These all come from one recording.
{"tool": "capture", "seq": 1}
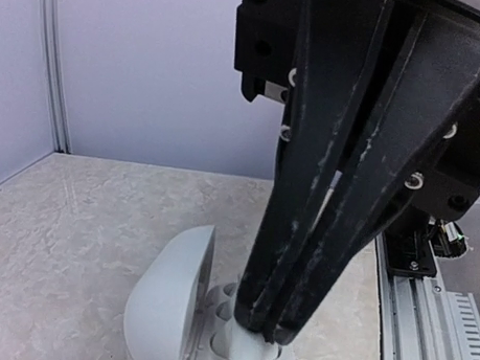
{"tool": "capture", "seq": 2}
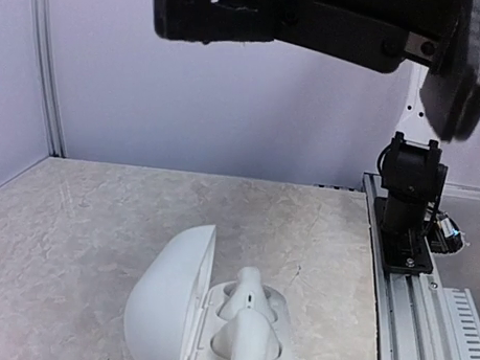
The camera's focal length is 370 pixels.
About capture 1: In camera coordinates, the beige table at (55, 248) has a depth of 47 centimetres.
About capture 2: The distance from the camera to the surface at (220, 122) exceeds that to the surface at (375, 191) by 10 centimetres.
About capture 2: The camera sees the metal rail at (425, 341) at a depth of 33 centimetres.
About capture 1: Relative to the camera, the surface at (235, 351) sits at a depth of 7 centimetres.
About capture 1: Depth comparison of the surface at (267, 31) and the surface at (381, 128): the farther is the surface at (267, 31).
